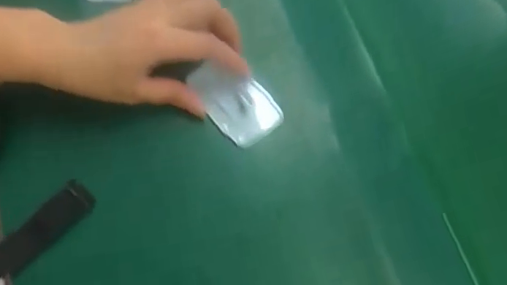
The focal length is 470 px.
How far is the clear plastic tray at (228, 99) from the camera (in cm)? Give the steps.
Edge pixels: (204, 61), (265, 137)
Physical size: about 7.2 cm
Size in pixels = sqrt((265 - 204)^2 + (137 - 61)^2) = 97 px
Depth = focal length * physical size / size in pixels = 470 * 7.2 / 97 = 34.9 cm
